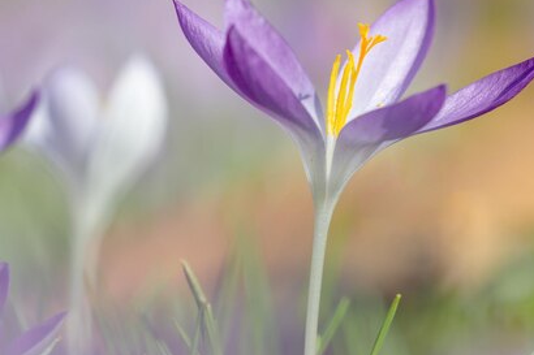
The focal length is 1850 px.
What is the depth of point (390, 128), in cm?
23.3
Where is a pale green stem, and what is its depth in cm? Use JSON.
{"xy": [81, 306], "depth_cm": 30.0}
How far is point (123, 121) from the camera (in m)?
0.31
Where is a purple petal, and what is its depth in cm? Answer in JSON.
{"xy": [268, 46], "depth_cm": 23.5}
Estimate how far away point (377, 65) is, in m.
0.26
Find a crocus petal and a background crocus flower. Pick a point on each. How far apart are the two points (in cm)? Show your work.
Crocus petal: at (126, 134), depth ≈ 30.8 cm
Background crocus flower: at (97, 168), depth ≈ 31.0 cm
Gap across the image ≈ 0.8 cm
Depth gap = 31.0 - 30.8 = 0.2 cm
Total distance = √(gap across the image² + depth gap²) = √(0.8² + 0.2²) = 0.8 cm
